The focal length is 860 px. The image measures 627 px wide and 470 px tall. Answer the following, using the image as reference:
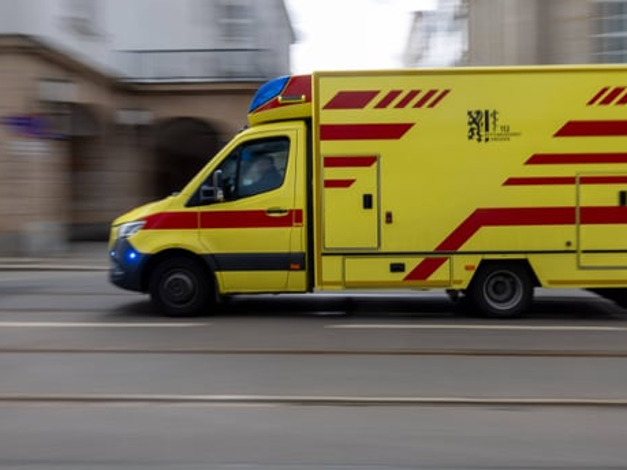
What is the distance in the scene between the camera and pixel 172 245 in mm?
9447

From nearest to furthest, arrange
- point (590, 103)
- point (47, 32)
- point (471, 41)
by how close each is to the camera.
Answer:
point (590, 103), point (47, 32), point (471, 41)

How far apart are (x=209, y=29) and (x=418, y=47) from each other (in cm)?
2324

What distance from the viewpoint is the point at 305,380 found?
21.0 feet

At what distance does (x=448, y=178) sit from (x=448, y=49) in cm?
3807

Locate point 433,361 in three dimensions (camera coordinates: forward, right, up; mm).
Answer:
(7055, 988, -1033)

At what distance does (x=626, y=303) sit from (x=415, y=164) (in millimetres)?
2822

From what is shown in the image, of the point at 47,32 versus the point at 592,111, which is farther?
the point at 47,32

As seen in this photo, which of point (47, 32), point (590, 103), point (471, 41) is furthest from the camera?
point (471, 41)

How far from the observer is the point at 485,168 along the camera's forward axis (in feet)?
29.4

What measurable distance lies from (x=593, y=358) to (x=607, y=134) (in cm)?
279

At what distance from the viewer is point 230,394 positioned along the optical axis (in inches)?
237

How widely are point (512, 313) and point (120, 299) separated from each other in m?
4.95

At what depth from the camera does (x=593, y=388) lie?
6.07 meters

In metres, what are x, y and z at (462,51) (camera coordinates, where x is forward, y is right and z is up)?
(40.58, 7.13, 8.78)

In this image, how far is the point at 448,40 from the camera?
45.7 m

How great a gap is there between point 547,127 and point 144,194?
58.9ft

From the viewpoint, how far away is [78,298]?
11399 mm

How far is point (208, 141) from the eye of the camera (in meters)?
29.4

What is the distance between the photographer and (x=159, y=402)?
5847 millimetres

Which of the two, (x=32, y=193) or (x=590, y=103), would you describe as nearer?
(x=590, y=103)

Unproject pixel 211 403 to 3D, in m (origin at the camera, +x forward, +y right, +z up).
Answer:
(5.80, -0.67, -1.11)

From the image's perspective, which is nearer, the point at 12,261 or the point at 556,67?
the point at 556,67
